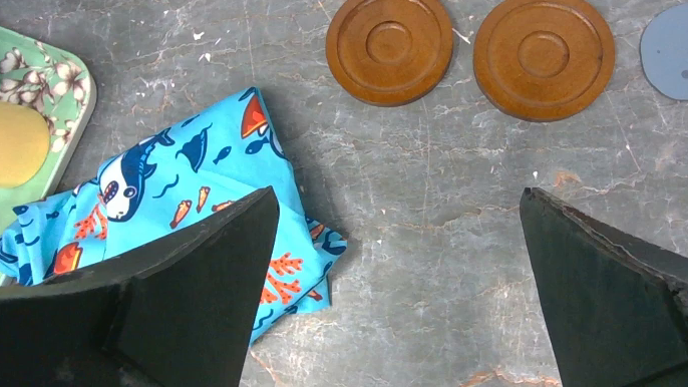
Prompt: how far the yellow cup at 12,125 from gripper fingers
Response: approximately 418 mm

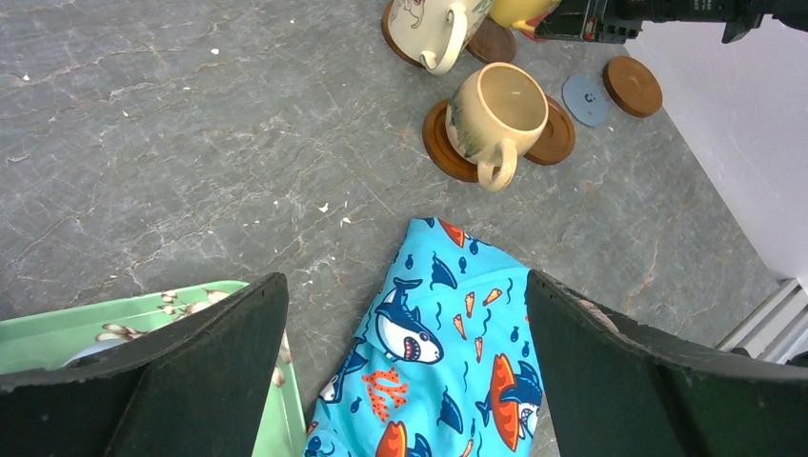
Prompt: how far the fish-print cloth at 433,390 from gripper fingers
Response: approximately 228 mm

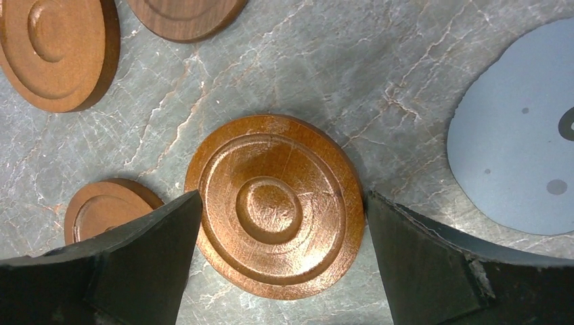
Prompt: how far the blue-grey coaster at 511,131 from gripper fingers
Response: approximately 108 mm

